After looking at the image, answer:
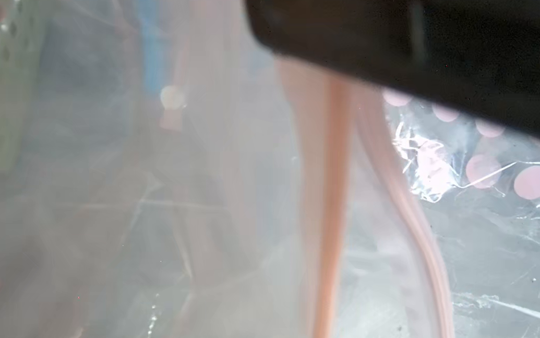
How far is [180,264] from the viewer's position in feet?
0.779

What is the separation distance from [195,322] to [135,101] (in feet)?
0.476

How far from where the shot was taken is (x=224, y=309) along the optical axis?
0.236 m

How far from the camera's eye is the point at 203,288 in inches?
9.31

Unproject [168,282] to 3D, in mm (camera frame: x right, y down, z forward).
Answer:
(-66, 70, 234)

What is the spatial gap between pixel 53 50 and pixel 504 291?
1.218ft

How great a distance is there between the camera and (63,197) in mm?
236

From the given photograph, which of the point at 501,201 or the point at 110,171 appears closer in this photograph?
the point at 110,171

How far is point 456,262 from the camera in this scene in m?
0.262

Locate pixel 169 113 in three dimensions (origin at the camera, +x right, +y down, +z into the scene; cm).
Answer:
(-6.9, -3.6, 25.2)

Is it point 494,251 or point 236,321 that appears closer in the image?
point 236,321

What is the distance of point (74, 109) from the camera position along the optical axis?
246mm

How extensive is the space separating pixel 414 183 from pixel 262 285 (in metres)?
0.138

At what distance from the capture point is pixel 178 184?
247 mm

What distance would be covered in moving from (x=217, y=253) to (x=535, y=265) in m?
0.254

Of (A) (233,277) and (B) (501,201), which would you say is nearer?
(A) (233,277)

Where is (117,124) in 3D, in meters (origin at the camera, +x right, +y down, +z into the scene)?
(-0.102, -0.028, 0.247)

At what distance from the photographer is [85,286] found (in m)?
0.228

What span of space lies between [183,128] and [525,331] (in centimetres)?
29.8

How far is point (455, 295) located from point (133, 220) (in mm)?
239

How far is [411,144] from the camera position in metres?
0.275
